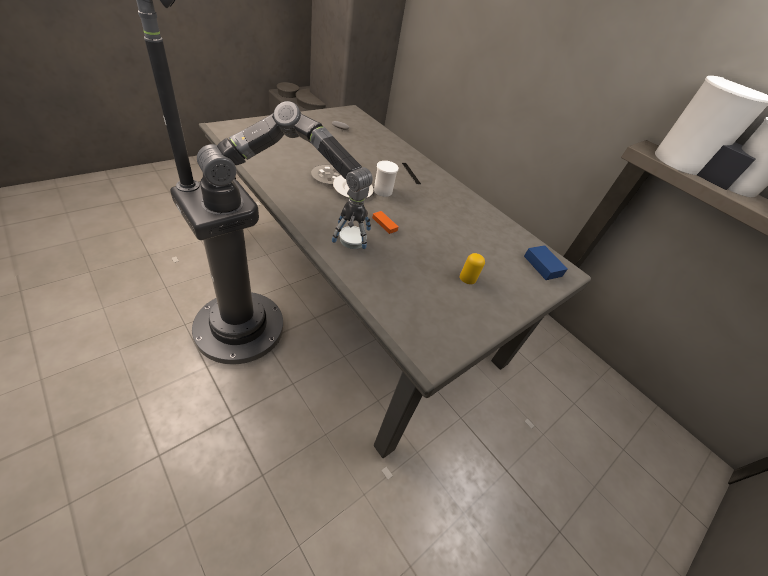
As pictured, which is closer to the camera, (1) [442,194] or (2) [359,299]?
(2) [359,299]

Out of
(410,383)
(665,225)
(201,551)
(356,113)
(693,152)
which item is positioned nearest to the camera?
(410,383)

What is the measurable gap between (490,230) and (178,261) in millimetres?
1926

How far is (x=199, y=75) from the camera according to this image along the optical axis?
9.434 ft

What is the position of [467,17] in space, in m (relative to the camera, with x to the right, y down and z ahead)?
(0.520, -1.683, 2.333)

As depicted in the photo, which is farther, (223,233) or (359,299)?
(223,233)

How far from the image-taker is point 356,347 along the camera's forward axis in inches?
85.94

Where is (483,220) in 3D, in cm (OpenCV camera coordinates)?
(49.5, -33.6, 186.6)

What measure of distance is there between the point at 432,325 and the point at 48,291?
217.9 centimetres

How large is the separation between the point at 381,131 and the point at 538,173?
1.015 m

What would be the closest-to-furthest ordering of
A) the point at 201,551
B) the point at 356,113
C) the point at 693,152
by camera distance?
the point at 201,551 → the point at 693,152 → the point at 356,113

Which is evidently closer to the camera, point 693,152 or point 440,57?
point 693,152

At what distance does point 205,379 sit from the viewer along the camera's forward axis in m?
1.897

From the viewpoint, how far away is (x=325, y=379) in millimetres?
2010

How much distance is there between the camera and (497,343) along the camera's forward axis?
4.415 ft

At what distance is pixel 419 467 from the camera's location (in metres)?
1.780

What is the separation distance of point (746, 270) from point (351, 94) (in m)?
2.636

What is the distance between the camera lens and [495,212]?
6.353 feet

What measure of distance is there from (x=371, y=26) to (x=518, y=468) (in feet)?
9.580

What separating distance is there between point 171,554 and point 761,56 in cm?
295.3

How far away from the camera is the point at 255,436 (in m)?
1.750

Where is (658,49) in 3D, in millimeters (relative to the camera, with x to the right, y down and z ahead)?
(1231, -1070, 1682)

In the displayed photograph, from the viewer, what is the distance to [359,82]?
2848 millimetres
